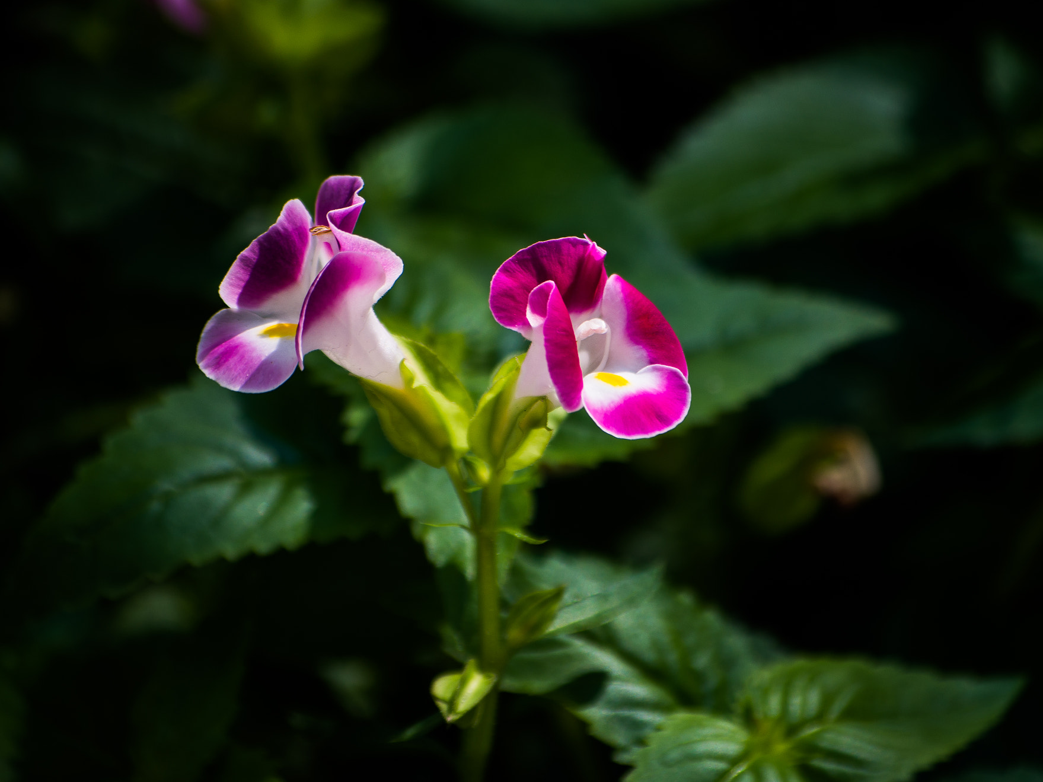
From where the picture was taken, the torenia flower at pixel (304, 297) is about 0.177 m away.
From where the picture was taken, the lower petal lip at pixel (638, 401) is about 0.168 m away.
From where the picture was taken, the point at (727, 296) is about 0.255 m away.
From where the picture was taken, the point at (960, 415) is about 0.264 m away.
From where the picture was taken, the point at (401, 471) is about 0.201 m away.
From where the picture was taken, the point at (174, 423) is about 0.218 m away.
